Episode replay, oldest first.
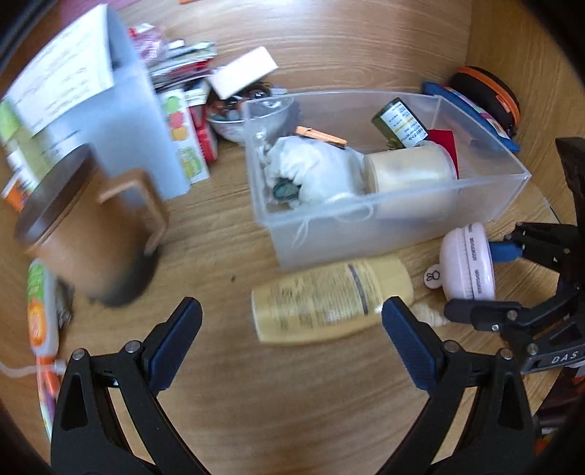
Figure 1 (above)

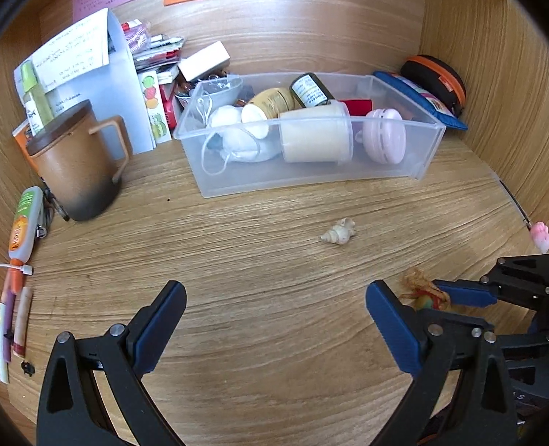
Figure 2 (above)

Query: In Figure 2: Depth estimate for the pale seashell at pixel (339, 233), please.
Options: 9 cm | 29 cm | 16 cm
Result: 16 cm
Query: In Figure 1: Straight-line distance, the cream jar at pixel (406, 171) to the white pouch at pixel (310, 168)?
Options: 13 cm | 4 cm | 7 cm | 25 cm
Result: 7 cm
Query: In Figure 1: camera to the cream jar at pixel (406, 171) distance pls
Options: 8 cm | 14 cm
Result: 14 cm
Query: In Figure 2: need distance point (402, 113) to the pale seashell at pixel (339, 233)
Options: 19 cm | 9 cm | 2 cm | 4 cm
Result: 19 cm
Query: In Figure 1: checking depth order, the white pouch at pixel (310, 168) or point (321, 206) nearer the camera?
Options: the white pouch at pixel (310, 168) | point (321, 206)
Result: point (321, 206)
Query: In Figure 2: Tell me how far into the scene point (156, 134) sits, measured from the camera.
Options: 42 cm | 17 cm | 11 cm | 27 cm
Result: 27 cm
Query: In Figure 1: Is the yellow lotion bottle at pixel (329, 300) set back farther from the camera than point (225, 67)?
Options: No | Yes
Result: No
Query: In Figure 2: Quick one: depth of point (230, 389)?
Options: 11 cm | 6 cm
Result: 11 cm
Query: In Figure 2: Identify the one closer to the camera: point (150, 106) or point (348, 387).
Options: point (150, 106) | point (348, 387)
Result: point (348, 387)
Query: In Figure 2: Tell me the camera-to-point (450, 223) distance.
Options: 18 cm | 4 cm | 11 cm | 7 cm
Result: 18 cm
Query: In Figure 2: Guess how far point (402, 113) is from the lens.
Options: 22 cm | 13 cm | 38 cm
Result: 22 cm
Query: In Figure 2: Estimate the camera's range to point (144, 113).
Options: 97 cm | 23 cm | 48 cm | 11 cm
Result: 23 cm
